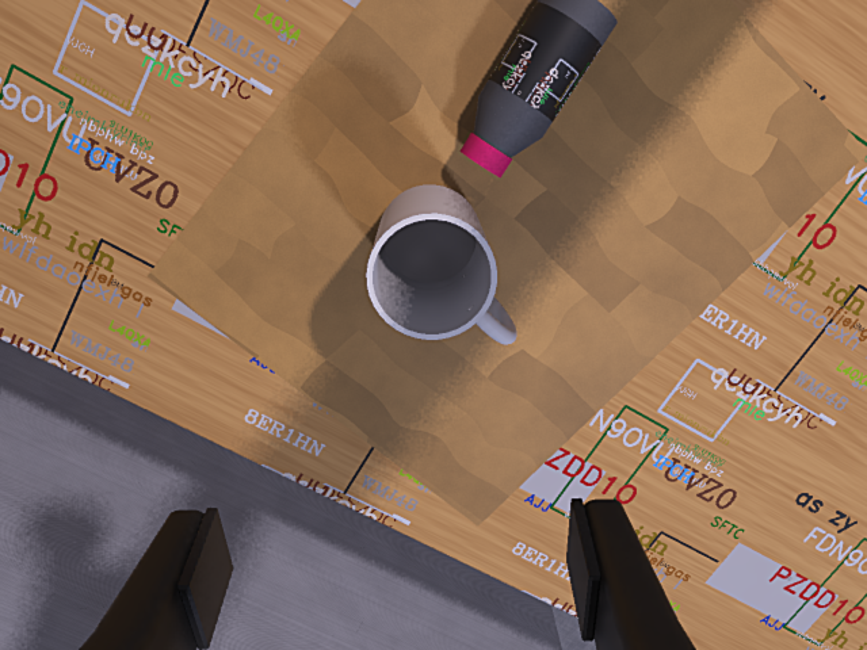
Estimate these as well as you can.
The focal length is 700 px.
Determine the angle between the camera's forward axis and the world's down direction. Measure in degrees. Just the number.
19
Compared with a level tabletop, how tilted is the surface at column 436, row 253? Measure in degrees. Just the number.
0
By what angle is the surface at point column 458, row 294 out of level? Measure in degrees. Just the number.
90
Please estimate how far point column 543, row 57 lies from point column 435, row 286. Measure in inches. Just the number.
6.1
